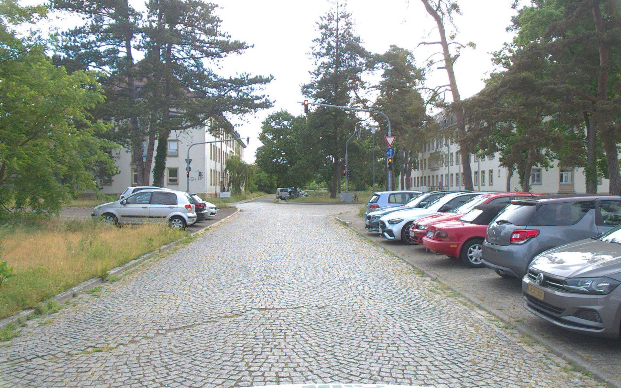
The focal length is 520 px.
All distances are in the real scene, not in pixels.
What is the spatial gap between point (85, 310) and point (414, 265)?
21.9 ft

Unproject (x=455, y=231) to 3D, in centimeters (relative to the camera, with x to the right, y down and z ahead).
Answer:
(287, 81, 1073)

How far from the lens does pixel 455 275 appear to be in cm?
987

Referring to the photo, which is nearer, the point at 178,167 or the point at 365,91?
the point at 365,91

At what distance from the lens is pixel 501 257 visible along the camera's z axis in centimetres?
856

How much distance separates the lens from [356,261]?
11313mm

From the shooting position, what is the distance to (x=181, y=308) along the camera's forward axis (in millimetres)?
6817

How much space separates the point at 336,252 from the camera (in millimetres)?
12727

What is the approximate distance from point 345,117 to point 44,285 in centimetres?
5435

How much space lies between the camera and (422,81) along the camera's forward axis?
40.9m

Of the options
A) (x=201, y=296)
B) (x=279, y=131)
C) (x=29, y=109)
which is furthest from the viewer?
(x=279, y=131)

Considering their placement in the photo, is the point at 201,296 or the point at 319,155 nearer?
the point at 201,296

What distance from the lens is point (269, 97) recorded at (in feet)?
127

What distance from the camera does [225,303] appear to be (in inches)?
277

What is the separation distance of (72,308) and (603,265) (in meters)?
6.59

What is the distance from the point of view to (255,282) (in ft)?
28.2

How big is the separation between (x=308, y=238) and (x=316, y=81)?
5018cm

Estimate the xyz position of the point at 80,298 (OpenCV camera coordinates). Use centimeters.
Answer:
(-352, 153, 782)

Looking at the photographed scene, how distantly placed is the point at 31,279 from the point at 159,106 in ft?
98.6

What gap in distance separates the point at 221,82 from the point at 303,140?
22.9 metres

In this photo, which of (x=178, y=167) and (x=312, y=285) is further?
(x=178, y=167)

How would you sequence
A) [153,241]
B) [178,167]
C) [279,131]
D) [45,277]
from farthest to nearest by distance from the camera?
[279,131]
[178,167]
[153,241]
[45,277]

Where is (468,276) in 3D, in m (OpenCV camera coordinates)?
(2.82, 1.51, 9.64)
